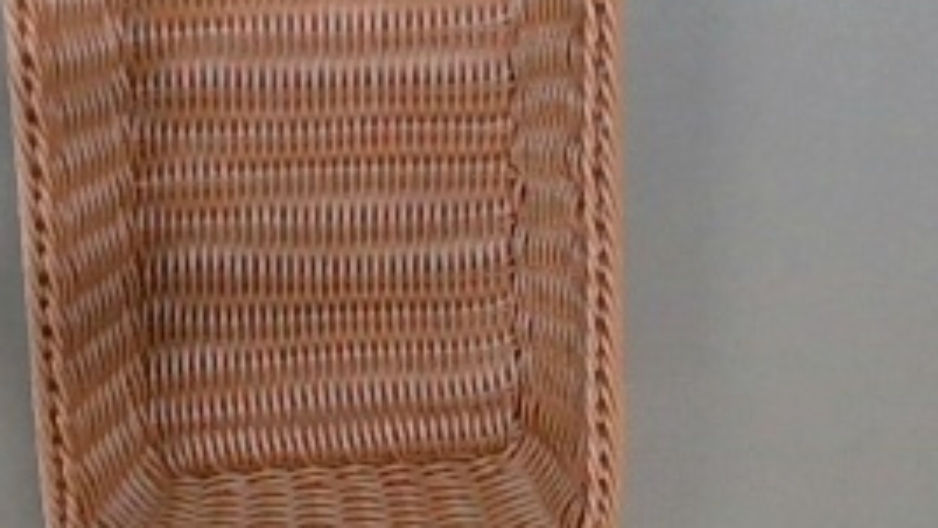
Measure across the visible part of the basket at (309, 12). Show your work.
Actual span ≈ 24.2 cm
Edge pixels: (24, 201), (618, 179)
Span in the image = sqrt((618 - 24)^2 + (201 - 179)^2) = 594 px
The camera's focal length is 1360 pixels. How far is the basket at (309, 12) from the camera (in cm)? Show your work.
Depth = focal length * actual span / span in the image = 1360 * 24.2 / 594 = 55.4 cm
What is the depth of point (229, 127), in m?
0.609
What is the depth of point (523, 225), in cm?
61.2
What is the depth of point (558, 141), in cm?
57.3
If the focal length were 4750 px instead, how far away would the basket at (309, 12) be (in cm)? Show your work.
Depth = focal length * actual span / span in the image = 4750 * 24.2 / 594 = 193.5 cm
